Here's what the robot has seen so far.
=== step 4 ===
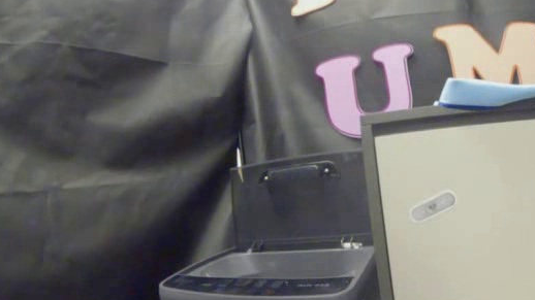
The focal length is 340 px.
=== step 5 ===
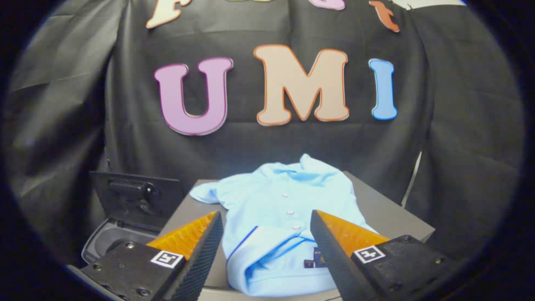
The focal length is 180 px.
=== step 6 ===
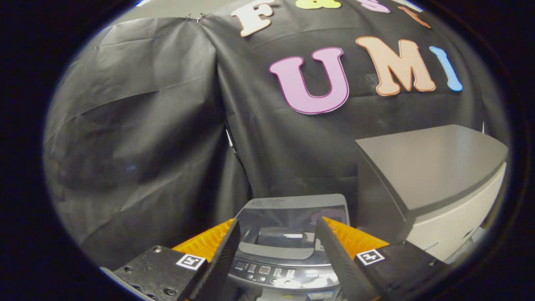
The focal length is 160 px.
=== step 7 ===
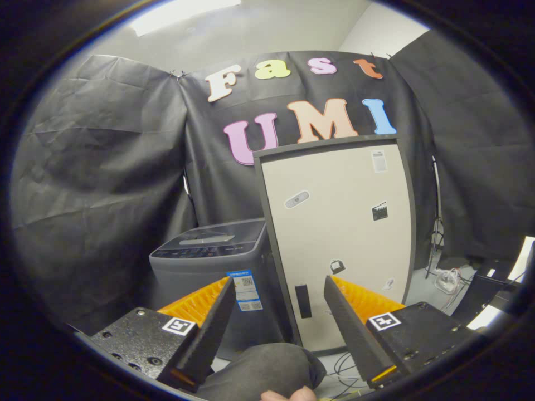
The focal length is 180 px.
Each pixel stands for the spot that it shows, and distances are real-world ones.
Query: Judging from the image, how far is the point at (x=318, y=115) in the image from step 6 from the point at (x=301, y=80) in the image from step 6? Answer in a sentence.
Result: The straight-line distance between the point at (x=318, y=115) in the image from step 6 and the point at (x=301, y=80) in the image from step 6 is 0.087m.
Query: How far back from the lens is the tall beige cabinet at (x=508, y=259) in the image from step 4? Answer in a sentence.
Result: In camera coordinates, the tall beige cabinet at (x=508, y=259) in the image from step 4 has a depth of 0.290m.
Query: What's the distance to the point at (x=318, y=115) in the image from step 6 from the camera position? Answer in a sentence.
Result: By my estimate, the point at (x=318, y=115) in the image from step 6 is 0.294m from the camera.
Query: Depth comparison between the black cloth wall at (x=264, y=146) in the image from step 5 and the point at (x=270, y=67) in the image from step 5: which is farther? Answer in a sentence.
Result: Out of the black cloth wall at (x=264, y=146) in the image from step 5 and the point at (x=270, y=67) in the image from step 5, the one further from the camera is the black cloth wall at (x=264, y=146) in the image from step 5.
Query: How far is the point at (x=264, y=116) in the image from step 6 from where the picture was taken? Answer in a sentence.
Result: Measured from the camera, the point at (x=264, y=116) in the image from step 6 is 0.315m away.
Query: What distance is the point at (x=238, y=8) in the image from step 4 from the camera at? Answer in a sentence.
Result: The point at (x=238, y=8) in the image from step 4 appears at a camera distance of 1.133m.
